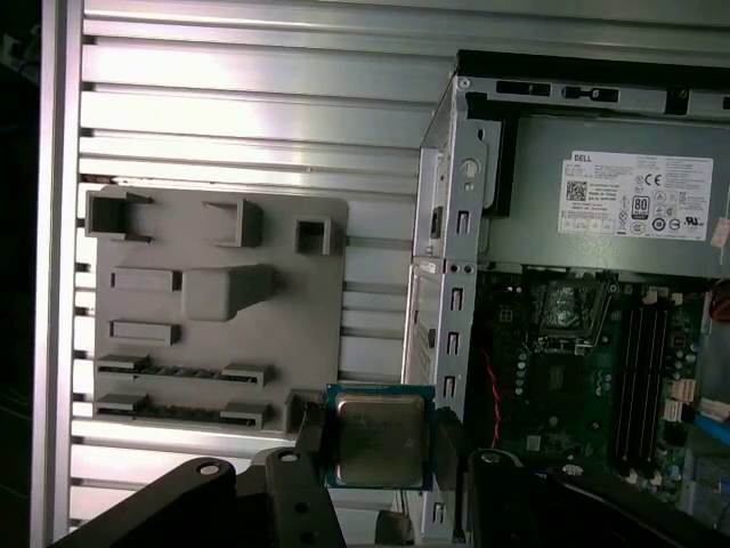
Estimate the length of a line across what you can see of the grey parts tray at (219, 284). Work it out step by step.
Actual size ≈ 21.5 cm
Opposite edges: (97, 303), (340, 316)
Size in the image = √((340 − 97)² + (316 − 303)²) = 243 px
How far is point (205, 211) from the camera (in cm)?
39.0
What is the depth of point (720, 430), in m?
0.339
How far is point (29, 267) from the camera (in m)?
1.244
